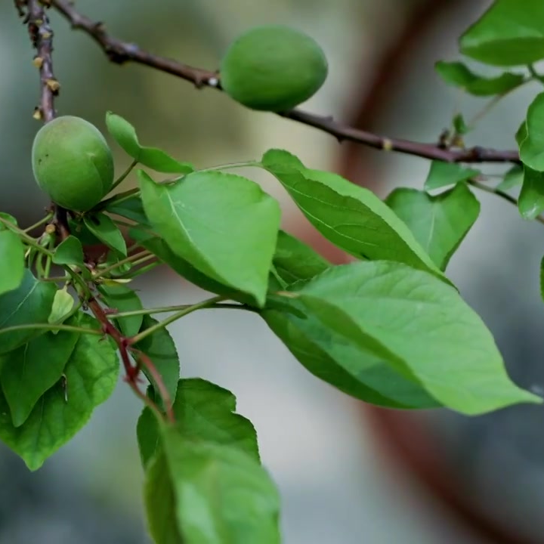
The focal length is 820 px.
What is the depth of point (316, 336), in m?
0.190
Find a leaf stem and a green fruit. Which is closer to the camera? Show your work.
Leaf stem: at (23, 327), depth: about 20.1 cm
Green fruit: at (273, 68), depth: about 24.4 cm
Comparison: 20.1 < 24.4
Answer: leaf stem
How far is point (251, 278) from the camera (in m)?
0.170
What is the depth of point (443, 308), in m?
0.179
